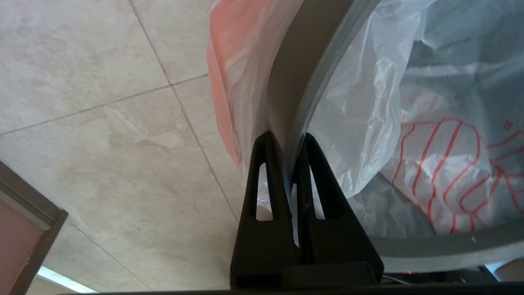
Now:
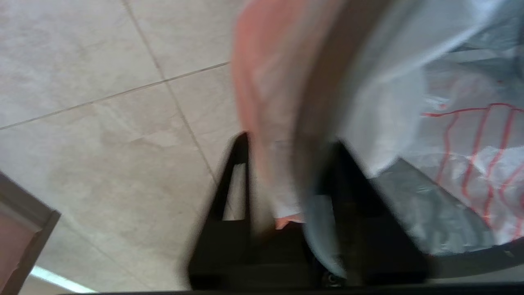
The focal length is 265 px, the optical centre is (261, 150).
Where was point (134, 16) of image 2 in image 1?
[144, 25]
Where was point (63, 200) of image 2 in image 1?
[71, 200]
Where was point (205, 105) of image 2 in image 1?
[208, 108]
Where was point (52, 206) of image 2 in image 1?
[60, 205]
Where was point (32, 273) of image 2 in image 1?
[38, 273]
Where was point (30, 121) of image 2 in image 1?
[44, 123]
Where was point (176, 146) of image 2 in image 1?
[180, 147]
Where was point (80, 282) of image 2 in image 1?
[83, 282]
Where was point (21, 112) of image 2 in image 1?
[36, 114]
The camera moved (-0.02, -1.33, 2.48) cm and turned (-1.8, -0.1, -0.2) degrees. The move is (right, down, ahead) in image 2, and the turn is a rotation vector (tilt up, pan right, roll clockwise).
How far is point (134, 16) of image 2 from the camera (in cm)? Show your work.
In image 1: (144, 25)
Lens distortion: small
Corrected for the turn = (144, 25) rotated by (1.8, 0.1, 0.2) degrees = (143, 14)
Shift in x = 143 - 134 = 9 px, too small to triangulate
Estimated depth ≈ 30.0 cm
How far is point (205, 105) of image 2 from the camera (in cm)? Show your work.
In image 1: (208, 108)
Lens distortion: small
Corrected for the turn = (208, 108) rotated by (1.8, 0.1, 0.2) degrees = (208, 99)
Shift in y = 99 - 105 = -6 px, too small to triangulate
Estimated depth ≈ 38.3 cm
